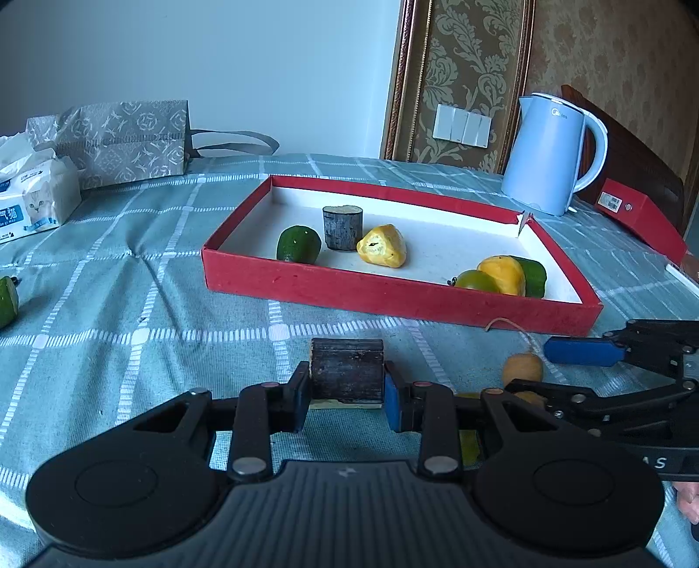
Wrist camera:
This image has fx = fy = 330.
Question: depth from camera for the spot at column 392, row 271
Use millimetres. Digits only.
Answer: 271

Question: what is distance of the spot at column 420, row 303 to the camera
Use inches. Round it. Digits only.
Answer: 8

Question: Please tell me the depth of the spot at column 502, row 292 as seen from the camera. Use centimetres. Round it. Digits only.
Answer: 23

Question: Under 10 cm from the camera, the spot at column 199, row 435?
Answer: Yes.

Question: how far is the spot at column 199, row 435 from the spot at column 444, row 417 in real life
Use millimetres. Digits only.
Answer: 64

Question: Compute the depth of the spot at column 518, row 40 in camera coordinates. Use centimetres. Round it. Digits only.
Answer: 60

